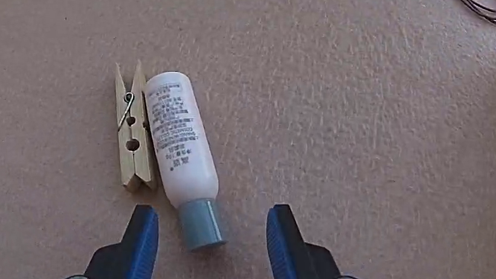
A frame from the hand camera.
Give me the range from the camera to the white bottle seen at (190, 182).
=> About 13.3 centimeters.
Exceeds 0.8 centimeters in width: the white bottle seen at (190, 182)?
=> Yes.
